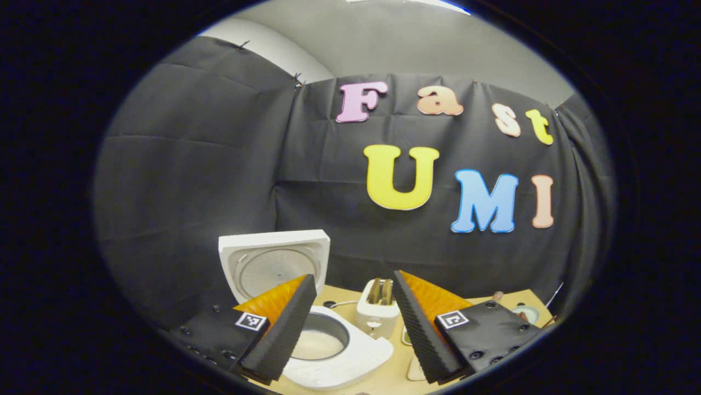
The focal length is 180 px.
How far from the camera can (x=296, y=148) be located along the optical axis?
3.193 feet

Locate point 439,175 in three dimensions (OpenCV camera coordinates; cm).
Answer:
(41.1, -13.9, 74.3)

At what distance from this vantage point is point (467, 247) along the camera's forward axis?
68.4 centimetres

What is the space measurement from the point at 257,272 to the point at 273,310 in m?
0.29

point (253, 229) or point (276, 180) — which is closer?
point (253, 229)

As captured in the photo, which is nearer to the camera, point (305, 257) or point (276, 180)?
point (305, 257)

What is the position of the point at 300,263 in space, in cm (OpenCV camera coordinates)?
(-12.2, 16.5, 38.0)

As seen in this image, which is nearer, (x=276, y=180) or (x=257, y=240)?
(x=257, y=240)

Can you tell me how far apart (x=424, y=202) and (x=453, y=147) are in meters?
0.34

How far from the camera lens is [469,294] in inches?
25.90

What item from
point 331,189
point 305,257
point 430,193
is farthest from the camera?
point 331,189

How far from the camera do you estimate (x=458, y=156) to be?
2.308 feet

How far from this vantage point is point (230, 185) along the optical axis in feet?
2.28

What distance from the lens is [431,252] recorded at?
751 millimetres

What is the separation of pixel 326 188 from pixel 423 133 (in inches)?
23.85

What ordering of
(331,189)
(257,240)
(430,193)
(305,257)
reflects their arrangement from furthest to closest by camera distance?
(331,189) > (430,193) > (305,257) > (257,240)

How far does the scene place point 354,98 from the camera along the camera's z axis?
0.89 metres

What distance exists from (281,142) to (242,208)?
0.51 m

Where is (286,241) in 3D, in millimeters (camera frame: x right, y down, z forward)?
(-134, 91, 331)

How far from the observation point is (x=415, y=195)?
769 mm

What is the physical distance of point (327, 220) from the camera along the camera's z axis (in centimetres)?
91.6

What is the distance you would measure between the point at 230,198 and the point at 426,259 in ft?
3.31

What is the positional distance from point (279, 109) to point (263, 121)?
0.18 meters
